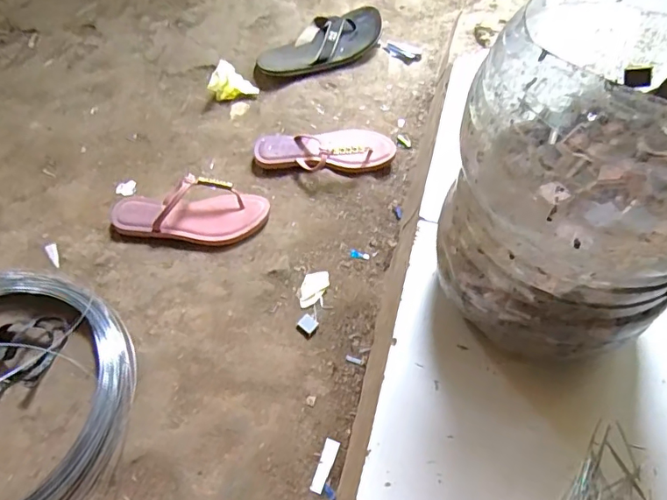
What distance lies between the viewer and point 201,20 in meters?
1.00

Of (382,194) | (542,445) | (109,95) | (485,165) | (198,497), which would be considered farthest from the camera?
(109,95)

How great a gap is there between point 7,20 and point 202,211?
628mm

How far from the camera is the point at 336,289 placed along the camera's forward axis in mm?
723

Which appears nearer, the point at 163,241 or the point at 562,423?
the point at 562,423

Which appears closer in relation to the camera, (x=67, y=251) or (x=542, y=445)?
(x=542, y=445)

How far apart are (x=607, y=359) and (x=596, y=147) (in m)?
0.25

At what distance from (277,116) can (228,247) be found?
0.27m

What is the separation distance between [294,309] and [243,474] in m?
0.22

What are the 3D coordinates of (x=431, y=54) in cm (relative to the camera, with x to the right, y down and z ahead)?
(19.5, -38.6, 99.2)

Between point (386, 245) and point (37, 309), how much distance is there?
0.48 m

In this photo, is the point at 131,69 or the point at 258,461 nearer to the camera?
the point at 258,461

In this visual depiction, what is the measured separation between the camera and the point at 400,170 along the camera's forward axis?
0.83 meters

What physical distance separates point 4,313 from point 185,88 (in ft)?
1.55

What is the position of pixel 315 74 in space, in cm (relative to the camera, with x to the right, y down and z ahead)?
(-3.2, -32.6, 94.3)

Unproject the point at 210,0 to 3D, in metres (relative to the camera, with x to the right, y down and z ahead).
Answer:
(-0.246, -0.504, 1.032)

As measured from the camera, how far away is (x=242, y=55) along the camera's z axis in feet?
3.16

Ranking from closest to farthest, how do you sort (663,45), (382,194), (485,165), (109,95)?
1. (485,165)
2. (663,45)
3. (382,194)
4. (109,95)

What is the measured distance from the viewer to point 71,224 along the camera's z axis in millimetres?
764

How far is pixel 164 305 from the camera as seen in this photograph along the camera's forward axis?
27.55 inches

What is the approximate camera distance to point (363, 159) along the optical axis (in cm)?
80.5

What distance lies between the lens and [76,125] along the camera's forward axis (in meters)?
0.89

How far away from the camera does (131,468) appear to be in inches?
23.14
